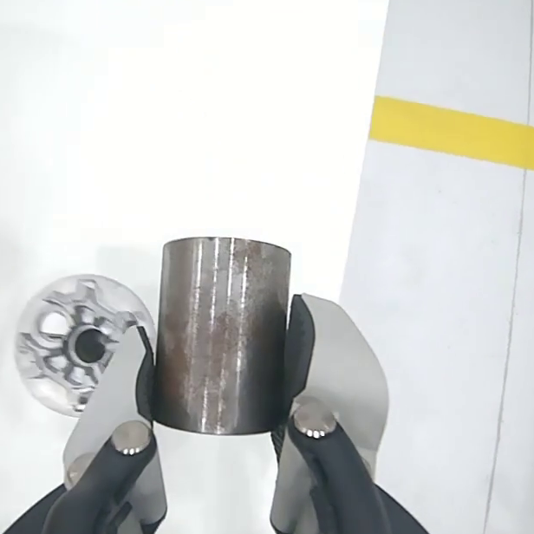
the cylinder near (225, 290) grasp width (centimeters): 3.4
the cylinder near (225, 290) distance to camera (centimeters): 10.5
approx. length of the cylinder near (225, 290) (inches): 1.9
